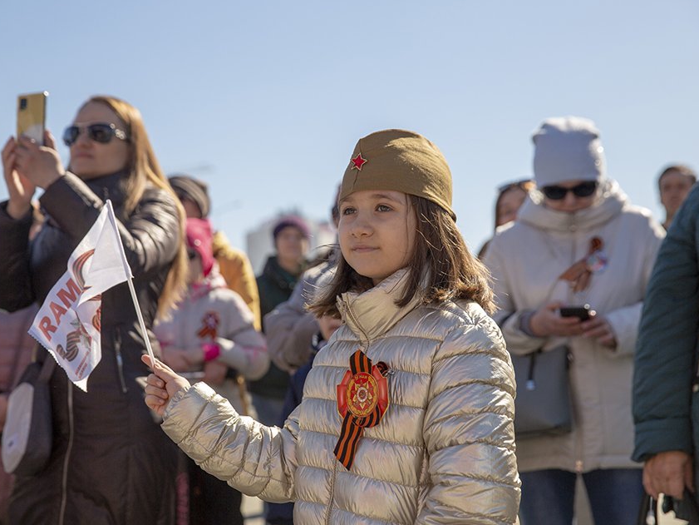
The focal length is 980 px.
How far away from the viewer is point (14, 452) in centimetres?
358

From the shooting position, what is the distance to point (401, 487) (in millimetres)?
2511

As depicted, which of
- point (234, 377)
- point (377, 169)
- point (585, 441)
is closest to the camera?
point (377, 169)

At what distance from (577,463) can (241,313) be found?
208cm

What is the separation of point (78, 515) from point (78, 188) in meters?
1.20

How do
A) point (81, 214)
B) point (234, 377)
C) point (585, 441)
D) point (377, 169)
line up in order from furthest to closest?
point (234, 377)
point (585, 441)
point (81, 214)
point (377, 169)

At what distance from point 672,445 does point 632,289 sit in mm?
1142

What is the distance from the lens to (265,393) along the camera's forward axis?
7373 millimetres

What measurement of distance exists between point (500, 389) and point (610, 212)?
2.27m

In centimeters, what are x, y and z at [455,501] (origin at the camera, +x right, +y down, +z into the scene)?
(26, 57, 237)

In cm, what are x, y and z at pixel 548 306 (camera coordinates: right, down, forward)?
(87, 19, 431)

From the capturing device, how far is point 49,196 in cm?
356

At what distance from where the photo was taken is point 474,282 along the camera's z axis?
9.08ft

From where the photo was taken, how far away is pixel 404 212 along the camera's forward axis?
2.76 meters

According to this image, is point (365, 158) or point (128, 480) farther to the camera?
point (128, 480)

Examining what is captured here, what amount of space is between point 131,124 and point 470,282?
1935 mm

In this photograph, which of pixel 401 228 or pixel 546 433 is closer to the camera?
pixel 401 228

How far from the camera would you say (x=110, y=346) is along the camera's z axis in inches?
144

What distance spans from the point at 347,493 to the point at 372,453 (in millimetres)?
126

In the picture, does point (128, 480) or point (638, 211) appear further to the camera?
point (638, 211)

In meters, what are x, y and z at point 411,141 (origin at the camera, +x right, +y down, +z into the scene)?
(0.18, -0.35, 2.82)

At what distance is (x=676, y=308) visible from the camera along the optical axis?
3.60 meters

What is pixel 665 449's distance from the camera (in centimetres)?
348
